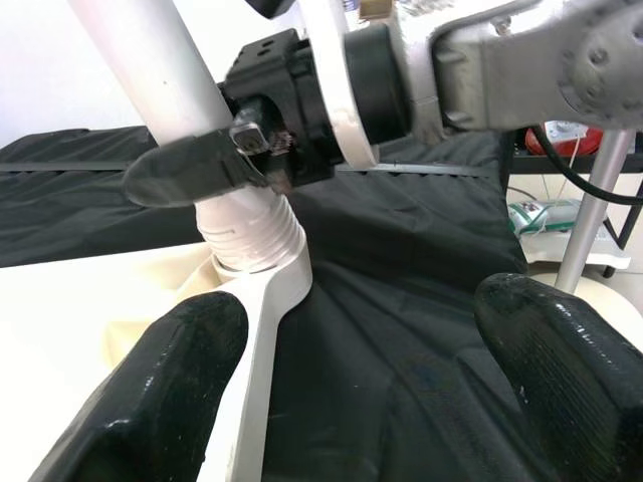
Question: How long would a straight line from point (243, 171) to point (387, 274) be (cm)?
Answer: 13.0 centimeters

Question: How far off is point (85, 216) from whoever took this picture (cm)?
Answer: 38.2 centimeters

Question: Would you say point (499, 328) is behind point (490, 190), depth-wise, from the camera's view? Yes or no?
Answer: No

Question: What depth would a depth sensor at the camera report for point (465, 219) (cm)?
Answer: 30.0 centimeters

